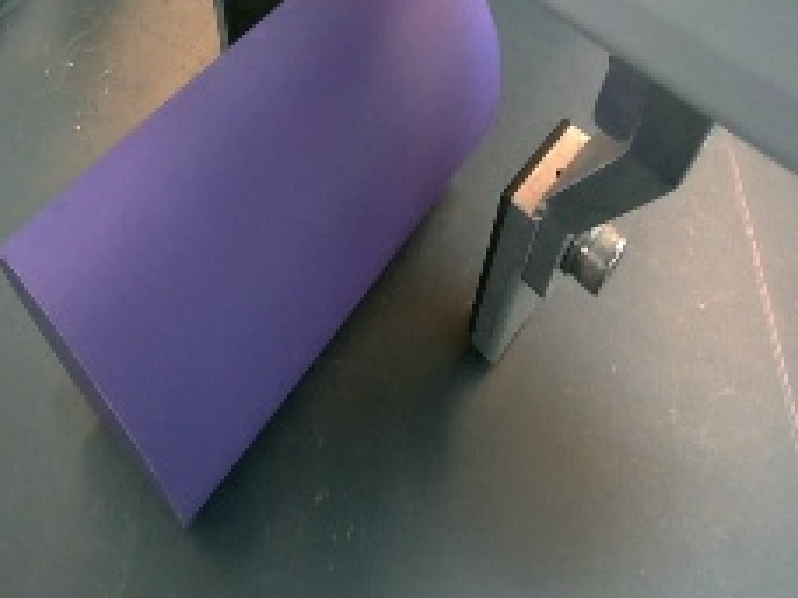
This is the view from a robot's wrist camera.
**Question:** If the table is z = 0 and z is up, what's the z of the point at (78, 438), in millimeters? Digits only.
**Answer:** 0

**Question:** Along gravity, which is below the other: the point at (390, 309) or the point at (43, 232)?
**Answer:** point at (390, 309)

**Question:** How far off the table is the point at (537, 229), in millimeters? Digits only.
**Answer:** 27

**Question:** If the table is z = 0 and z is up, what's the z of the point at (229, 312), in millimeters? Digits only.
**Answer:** 24

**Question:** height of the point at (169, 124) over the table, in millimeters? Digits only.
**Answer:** 33

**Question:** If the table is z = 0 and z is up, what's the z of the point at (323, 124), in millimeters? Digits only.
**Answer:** 32

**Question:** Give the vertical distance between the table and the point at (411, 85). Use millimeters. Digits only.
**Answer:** 28

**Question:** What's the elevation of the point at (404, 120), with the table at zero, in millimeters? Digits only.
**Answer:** 25

